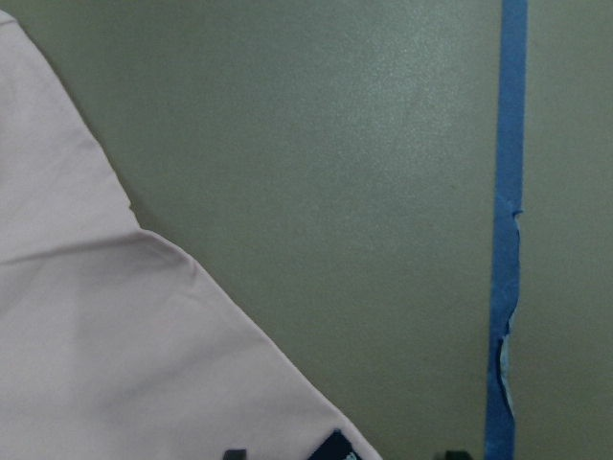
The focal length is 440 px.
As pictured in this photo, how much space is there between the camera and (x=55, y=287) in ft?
0.515

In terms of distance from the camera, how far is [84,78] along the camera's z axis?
0.554 ft

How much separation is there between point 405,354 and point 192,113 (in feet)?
0.383

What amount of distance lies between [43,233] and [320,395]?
0.114m

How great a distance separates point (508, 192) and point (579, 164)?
0.096 feet

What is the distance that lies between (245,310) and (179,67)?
95 millimetres

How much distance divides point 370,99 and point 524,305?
0.305 ft

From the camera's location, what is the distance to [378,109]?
0.167 m

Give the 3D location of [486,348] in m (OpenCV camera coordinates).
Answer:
(0.062, 0.042, 0.153)

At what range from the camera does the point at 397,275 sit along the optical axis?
15.7 centimetres

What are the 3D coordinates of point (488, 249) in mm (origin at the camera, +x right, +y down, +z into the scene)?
(65, 8, 159)

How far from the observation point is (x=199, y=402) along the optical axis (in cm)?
15.1

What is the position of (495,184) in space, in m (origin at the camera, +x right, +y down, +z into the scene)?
(0.069, -0.016, 0.162)

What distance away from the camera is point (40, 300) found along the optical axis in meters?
0.156

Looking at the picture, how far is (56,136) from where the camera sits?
165 mm

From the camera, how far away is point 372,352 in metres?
0.153

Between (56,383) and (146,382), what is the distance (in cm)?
3.1

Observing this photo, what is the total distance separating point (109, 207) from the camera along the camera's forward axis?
0.161m

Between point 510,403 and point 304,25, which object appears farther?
point 304,25
